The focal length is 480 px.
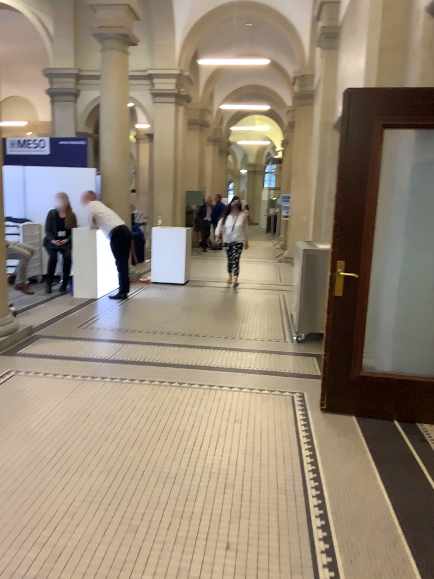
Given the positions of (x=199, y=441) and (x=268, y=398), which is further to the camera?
(x=268, y=398)

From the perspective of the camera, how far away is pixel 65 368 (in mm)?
4148

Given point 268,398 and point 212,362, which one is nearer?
point 268,398

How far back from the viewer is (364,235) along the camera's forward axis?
3.16m

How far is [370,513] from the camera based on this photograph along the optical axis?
227 centimetres

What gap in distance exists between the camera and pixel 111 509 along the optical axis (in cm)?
225

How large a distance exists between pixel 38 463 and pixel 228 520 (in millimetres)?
1109

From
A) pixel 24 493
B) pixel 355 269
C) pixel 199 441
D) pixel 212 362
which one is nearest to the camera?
pixel 24 493

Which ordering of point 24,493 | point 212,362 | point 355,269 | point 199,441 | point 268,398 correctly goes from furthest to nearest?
1. point 212,362
2. point 268,398
3. point 355,269
4. point 199,441
5. point 24,493

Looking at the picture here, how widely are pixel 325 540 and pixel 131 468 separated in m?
1.08

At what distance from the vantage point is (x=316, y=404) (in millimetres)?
3506

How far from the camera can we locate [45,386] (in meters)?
3.65

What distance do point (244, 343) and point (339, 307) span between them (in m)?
1.80

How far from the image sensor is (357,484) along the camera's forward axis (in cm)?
251

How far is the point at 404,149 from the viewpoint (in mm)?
3586

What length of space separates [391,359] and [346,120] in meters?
1.74

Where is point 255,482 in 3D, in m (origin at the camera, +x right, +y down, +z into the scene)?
(0.21, 1.04, 2.52)

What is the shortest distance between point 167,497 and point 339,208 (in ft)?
6.64

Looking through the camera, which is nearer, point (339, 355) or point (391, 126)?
point (391, 126)

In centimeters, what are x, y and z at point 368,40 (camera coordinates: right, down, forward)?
(126, -201, 398)

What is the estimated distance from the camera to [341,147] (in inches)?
123

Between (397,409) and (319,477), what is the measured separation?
3.34ft

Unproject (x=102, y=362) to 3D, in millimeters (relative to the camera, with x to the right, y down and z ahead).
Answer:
(-1030, 709, 4332)
